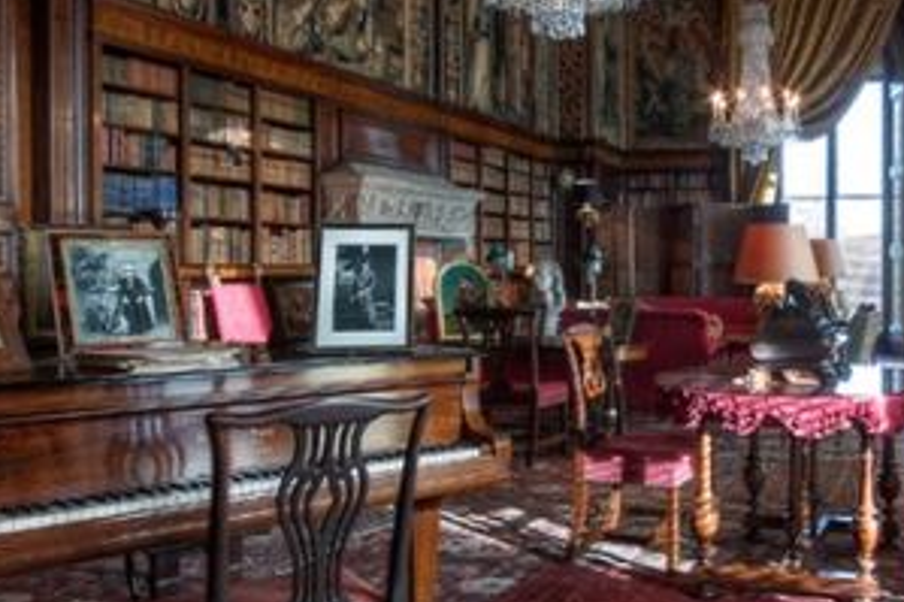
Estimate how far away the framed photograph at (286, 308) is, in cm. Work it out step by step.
Endpoints: (289, 275), (289, 350)
Actual size ≈ 27.4 cm
Size in pixels = 350 − 275 = 75 px
Focal length ≈ 1260 px
Distance = focal length × actual size ÷ size in pixels = 1260 × 27.4 ÷ 75 = 460.3 cm
